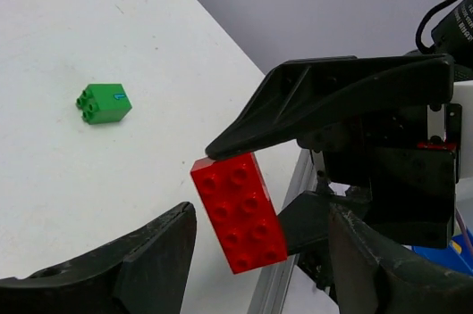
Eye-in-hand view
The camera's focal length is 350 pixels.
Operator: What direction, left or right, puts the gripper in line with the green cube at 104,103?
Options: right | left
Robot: left
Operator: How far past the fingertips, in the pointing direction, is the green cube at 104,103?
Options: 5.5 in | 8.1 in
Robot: 8.1 in
